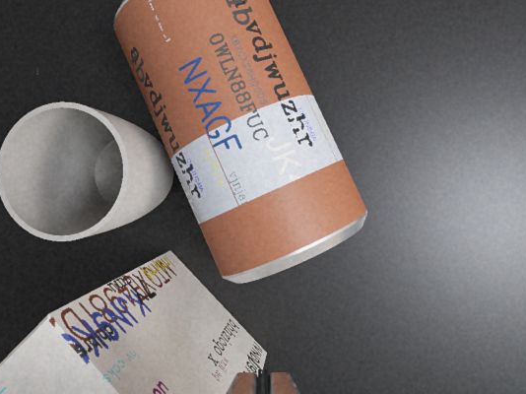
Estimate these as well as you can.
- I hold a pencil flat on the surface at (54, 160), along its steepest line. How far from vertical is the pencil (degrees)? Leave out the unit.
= 3
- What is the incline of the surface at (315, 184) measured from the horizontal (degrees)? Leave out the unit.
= 34
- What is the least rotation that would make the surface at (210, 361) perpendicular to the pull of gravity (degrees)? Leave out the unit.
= 90
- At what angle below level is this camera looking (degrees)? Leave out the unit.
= 84
